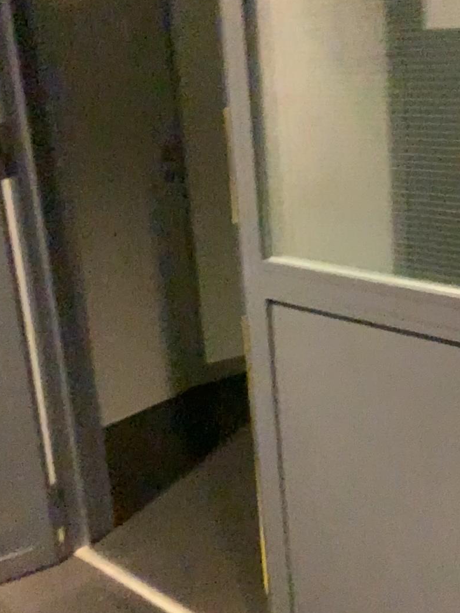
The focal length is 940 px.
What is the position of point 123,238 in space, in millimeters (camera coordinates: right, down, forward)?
(-420, -268, 3687)

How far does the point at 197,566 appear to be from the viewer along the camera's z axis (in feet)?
8.90

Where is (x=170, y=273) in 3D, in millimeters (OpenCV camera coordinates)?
(-246, -139, 3920)

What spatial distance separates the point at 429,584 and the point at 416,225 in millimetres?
683

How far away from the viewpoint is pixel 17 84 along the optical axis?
8.20ft

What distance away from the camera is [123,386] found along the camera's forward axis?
3.77 m

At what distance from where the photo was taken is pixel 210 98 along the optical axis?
151 inches

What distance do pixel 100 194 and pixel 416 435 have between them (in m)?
2.15

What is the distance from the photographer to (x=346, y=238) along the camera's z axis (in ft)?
5.55

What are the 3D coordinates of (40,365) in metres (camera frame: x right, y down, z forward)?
(-0.54, 0.17, 2.66)

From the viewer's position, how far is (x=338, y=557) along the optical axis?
1.92 meters

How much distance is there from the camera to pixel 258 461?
200 cm

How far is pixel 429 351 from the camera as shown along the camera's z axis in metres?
1.60

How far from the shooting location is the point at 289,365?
1.87m
